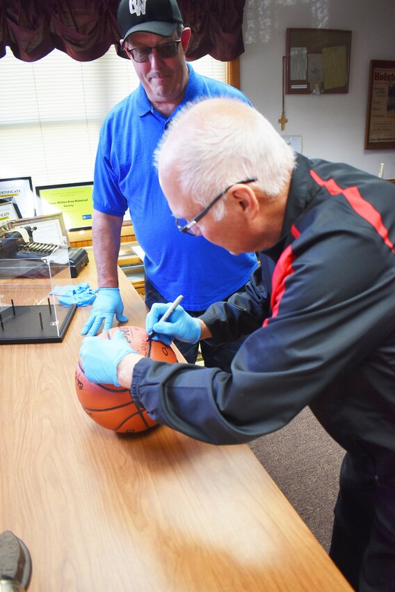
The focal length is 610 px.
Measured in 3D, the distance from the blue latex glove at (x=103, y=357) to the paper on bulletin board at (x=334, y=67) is 266 centimeters.
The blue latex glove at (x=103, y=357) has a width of 12 centimeters.
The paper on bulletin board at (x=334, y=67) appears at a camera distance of 333 centimeters.
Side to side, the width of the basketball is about 22 centimeters.
